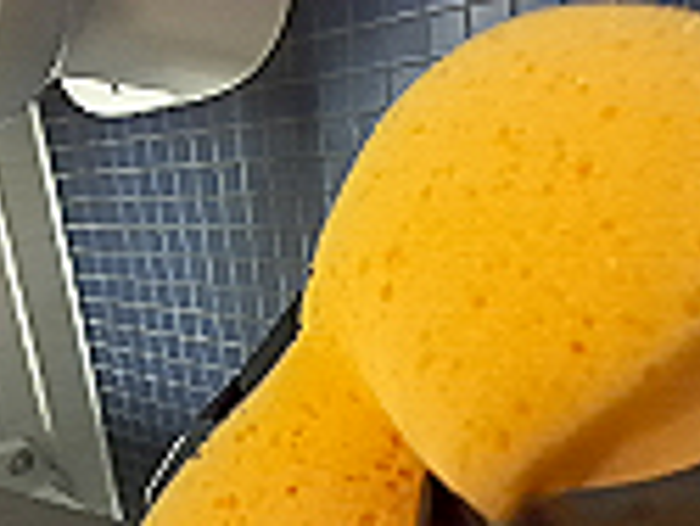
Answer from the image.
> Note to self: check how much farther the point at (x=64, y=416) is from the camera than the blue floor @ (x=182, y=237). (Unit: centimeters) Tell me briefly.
Close to 23.8 cm.
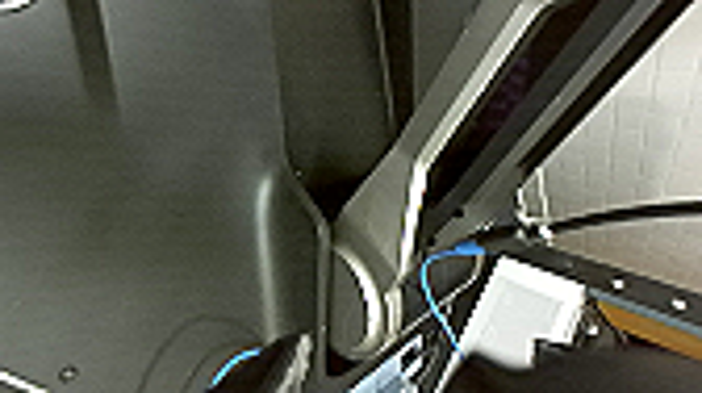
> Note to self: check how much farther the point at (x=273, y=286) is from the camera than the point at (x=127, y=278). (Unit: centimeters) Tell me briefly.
Close to 8.1 cm.
